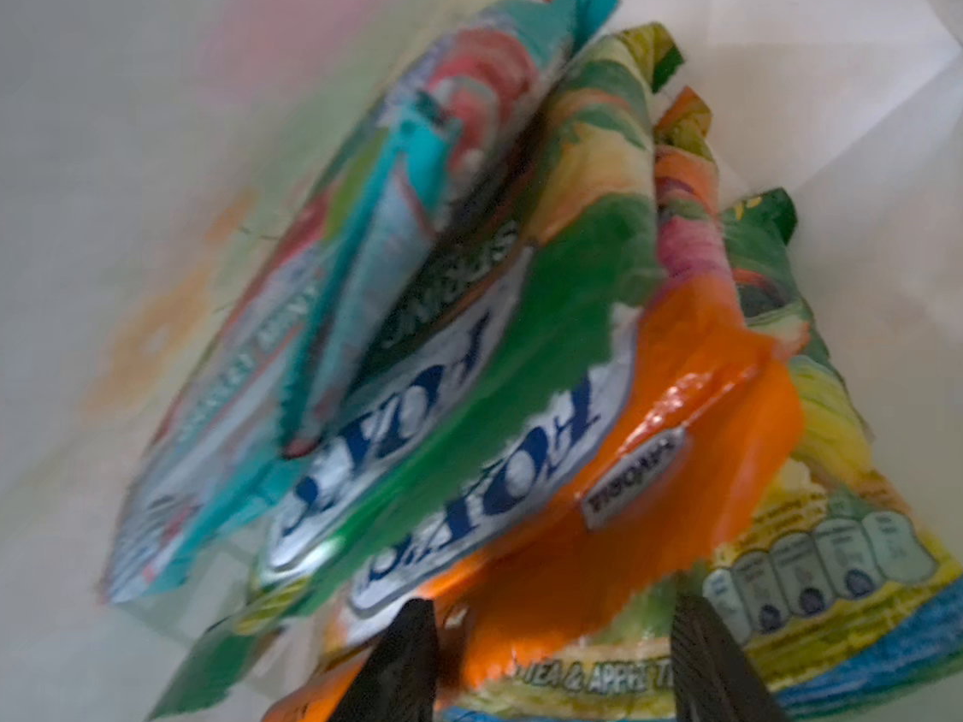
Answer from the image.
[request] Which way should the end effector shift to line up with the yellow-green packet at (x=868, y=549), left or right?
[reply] right
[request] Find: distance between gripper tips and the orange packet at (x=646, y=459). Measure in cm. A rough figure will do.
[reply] 3 cm
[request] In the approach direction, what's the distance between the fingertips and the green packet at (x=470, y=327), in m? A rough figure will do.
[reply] 0.04 m
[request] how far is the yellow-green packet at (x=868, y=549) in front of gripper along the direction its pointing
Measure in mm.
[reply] 7 mm
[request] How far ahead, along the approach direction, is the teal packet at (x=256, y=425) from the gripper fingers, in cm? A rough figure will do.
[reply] 2 cm
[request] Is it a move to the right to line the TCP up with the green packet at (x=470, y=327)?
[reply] no
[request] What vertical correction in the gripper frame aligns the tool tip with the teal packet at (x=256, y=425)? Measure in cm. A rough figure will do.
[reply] up 2 cm
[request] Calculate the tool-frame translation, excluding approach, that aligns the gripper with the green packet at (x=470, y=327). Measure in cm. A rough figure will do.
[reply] left 1 cm, up 3 cm
